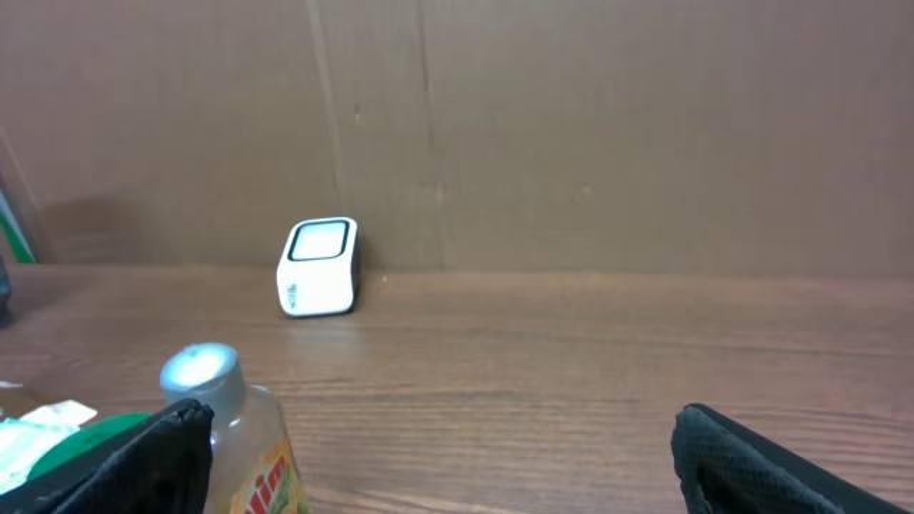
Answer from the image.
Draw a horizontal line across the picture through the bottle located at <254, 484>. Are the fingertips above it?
yes
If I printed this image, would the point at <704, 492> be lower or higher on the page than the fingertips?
lower
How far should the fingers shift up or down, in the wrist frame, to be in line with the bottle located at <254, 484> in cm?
down: 11.1
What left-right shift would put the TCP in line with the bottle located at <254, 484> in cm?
left: 9.1
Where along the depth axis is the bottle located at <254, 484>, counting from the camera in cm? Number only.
20.9
